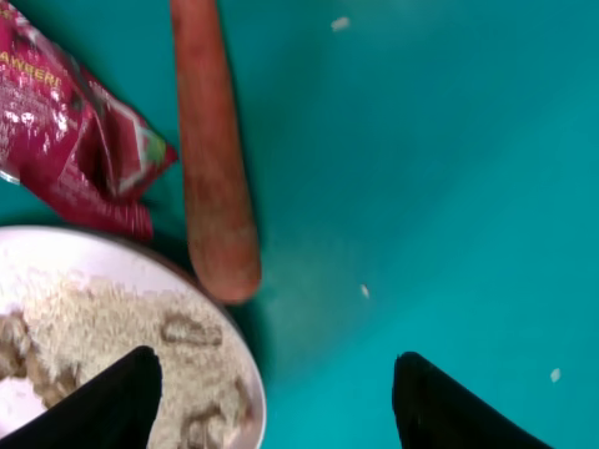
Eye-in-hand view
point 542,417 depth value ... 8.4 inches
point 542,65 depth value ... 5.9 inches
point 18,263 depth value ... 7.1 inches
